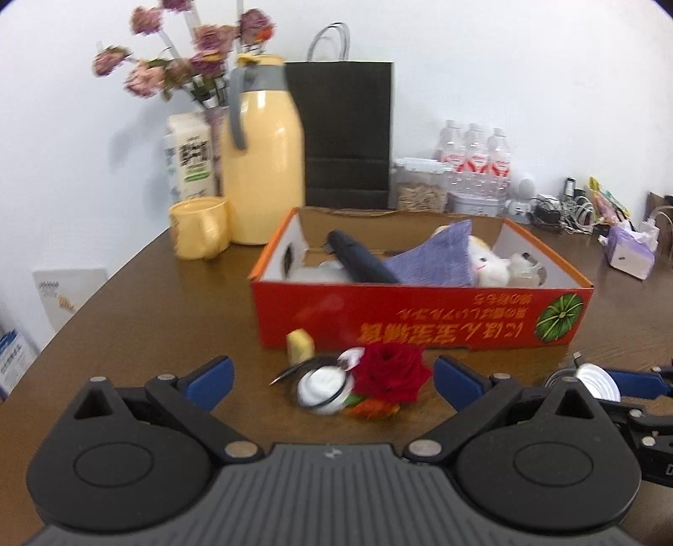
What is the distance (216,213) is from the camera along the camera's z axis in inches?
17.56

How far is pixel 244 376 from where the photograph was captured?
0.245 m

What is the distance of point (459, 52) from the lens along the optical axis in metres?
0.557

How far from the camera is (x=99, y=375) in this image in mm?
225

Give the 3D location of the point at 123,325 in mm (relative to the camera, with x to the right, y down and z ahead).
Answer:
(-241, 51, 297)

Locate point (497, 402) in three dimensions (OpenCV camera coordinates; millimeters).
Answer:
(47, 35, 77)

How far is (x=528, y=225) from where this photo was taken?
2.201ft

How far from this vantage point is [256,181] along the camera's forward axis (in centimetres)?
45.4

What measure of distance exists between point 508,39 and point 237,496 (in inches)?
36.46

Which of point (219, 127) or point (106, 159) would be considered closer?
point (219, 127)

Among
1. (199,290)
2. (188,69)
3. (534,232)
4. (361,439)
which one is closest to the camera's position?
(361,439)

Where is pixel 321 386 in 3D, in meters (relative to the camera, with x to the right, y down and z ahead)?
(-0.009, 0.075, 0.215)

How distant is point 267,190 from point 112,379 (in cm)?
34.7

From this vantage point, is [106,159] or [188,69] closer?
[188,69]

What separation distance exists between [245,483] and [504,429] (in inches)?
2.29

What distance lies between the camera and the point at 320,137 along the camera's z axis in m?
0.566

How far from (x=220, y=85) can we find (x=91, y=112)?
467mm

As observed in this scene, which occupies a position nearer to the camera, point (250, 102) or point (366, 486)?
point (366, 486)

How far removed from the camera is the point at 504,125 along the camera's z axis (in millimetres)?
638

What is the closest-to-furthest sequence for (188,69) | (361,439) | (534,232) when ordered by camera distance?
(361,439)
(188,69)
(534,232)

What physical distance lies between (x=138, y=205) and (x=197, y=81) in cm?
38.9

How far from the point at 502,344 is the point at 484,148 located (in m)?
0.576

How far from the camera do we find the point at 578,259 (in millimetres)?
489
